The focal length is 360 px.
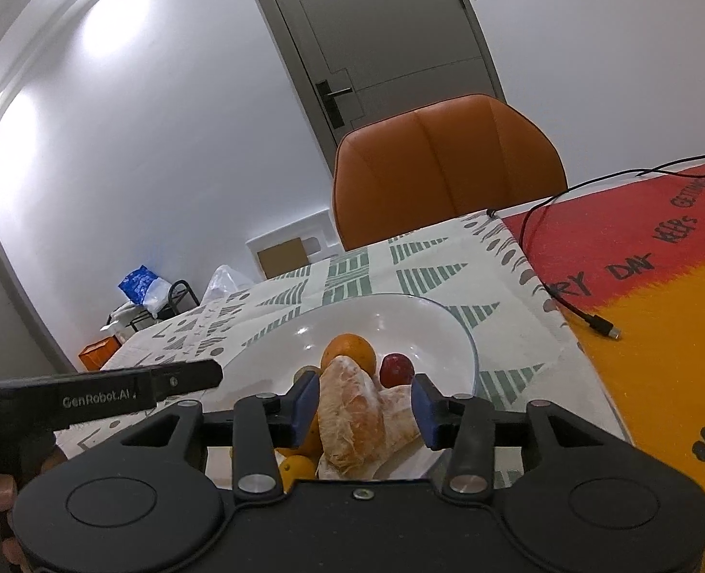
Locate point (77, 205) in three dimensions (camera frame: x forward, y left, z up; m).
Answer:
(1.749, 1.746, 0.521)

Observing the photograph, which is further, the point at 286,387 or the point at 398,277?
the point at 398,277

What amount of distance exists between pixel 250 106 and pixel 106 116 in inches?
35.96

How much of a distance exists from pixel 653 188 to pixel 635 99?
466 millimetres

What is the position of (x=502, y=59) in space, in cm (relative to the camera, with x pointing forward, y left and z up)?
(122.7, -63.2, 98.1)

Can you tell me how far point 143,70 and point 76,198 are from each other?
92.0 cm

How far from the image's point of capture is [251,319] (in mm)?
437

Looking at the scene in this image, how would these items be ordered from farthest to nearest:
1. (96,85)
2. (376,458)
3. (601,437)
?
(96,85), (376,458), (601,437)

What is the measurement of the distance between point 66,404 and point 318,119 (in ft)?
5.336

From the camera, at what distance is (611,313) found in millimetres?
222

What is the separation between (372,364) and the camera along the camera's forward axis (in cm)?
24.3

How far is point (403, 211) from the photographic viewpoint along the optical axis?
2.290 ft

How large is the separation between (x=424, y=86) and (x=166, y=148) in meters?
1.315

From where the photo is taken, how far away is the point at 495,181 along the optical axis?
2.241 feet

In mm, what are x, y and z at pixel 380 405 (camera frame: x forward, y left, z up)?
(196, -15, -68)

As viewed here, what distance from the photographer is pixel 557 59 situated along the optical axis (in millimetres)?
827

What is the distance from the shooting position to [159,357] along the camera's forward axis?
459 mm

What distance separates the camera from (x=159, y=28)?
4.259 feet

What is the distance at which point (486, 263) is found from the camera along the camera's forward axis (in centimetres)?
33.5

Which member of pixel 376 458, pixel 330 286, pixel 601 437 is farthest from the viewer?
pixel 330 286

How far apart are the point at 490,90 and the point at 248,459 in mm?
1745

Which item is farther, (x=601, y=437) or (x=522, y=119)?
(x=522, y=119)

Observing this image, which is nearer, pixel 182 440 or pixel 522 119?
pixel 182 440
